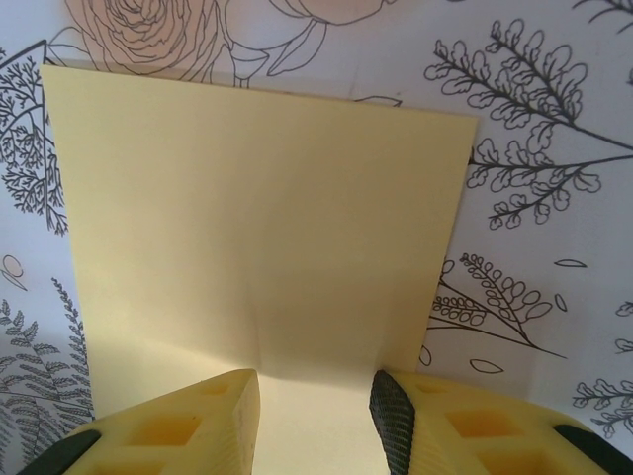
What is the distance between the camera and the paper located at x=257, y=227, in centimeters? A rough figure will do. Reply in plain English.
The paper located at x=257, y=227 sits about 9cm away.

Depth to pixel x=337, y=365, please. Report lengths in centimeters. A rough figure will do. Reply in plain English.
9cm or so.

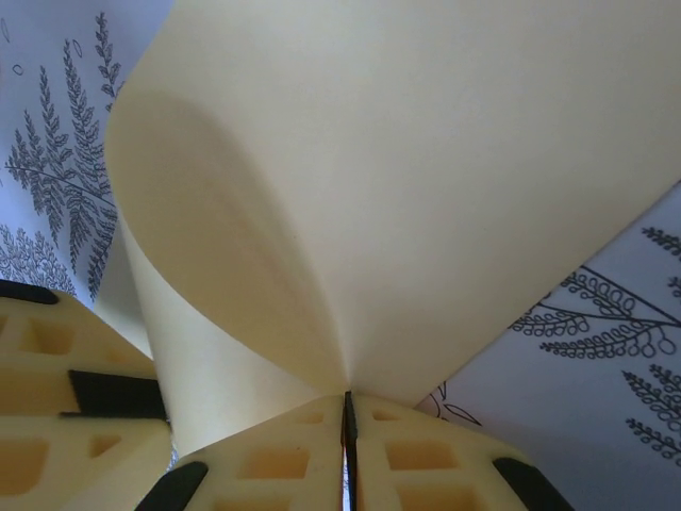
What is the distance between the camera and the curled paper located at x=426, y=192, in centimeters? A rough figure will do. Reply in plain English.
The curled paper located at x=426, y=192 sits about 7cm away.

Depth to pixel x=246, y=75, please. Report lengths in centimeters. A rough figure will do. Reply in plain English.
9cm or so.

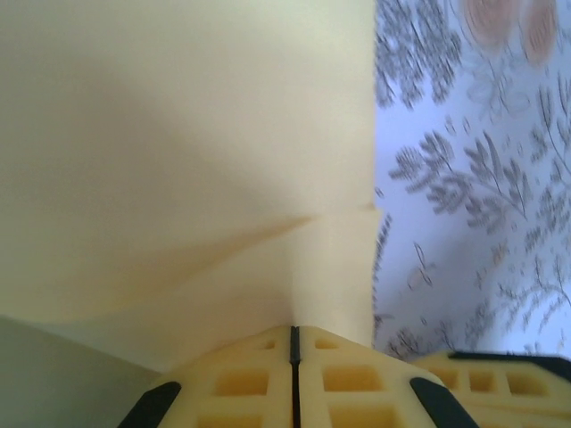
What is the distance between the camera and the sheet located at x=179, y=134, in centimeters? A rough figure will do. Reply in plain English.
The sheet located at x=179, y=134 sits about 7cm away.

Depth to pixel x=516, y=340, please. Report lengths in centimeters. A rough figure will do. Reply in plain English.
20cm or so.

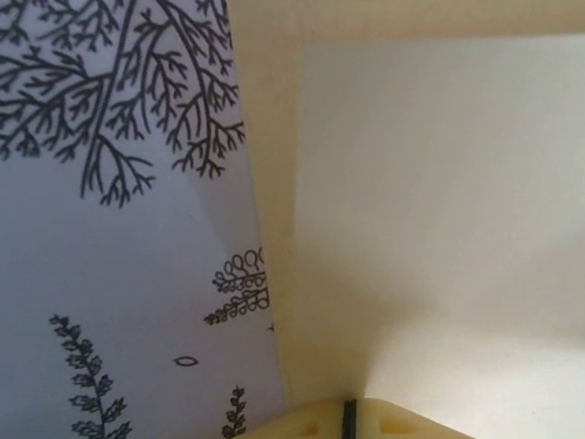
What is the distance between the camera and the sheet located at x=499, y=200, in centimeters? A rough figure will do. Reply in plain English.
The sheet located at x=499, y=200 sits about 9cm away.

Depth to pixel x=392, y=34, please. Report lengths in centimeters. A rough figure will do. Reply in plain English.
7cm or so.

